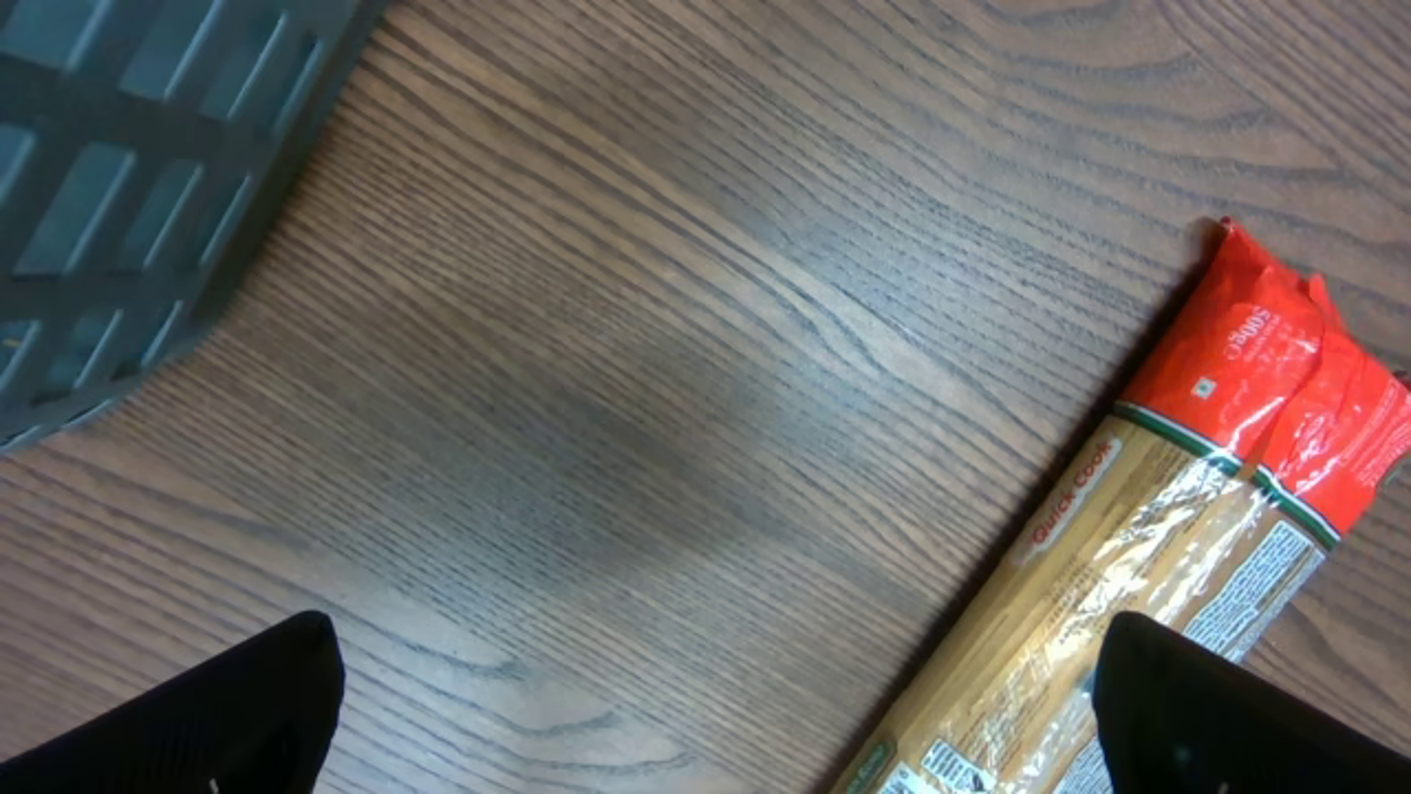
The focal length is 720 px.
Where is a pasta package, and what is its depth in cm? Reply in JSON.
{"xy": [1246, 444], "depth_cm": 21.7}
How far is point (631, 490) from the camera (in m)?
0.236
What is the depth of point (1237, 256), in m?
0.228
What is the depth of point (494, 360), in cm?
22.8
